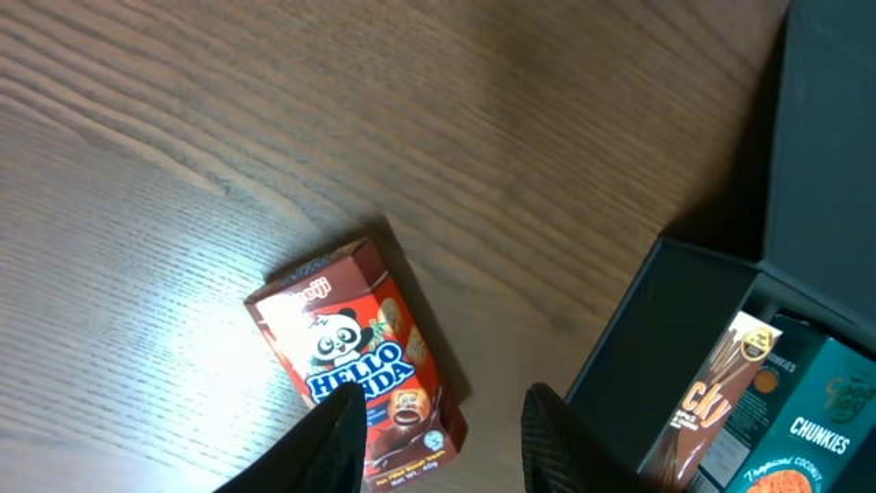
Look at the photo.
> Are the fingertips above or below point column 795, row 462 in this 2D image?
Above
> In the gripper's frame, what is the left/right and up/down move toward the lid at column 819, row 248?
20.7 centimetres right, 3.4 centimetres down
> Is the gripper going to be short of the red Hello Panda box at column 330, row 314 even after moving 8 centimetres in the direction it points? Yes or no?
Yes
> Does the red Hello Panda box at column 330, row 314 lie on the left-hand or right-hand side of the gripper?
Left
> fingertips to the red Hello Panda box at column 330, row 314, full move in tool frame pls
5.8 centimetres left, 6.4 centimetres down, 12.7 centimetres forward
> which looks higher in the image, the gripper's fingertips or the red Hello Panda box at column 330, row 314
The red Hello Panda box at column 330, row 314
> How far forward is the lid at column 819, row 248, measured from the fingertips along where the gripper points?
14.5 centimetres
